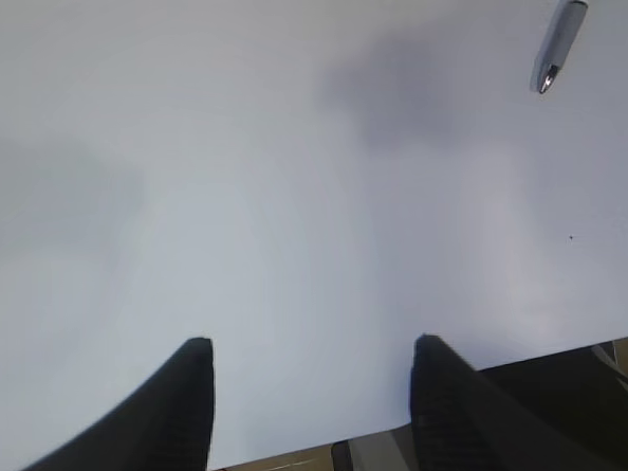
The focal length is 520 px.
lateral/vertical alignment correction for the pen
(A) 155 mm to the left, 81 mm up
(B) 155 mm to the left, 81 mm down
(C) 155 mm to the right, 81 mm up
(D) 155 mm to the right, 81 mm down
C
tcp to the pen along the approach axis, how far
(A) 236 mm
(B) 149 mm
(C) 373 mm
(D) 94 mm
A
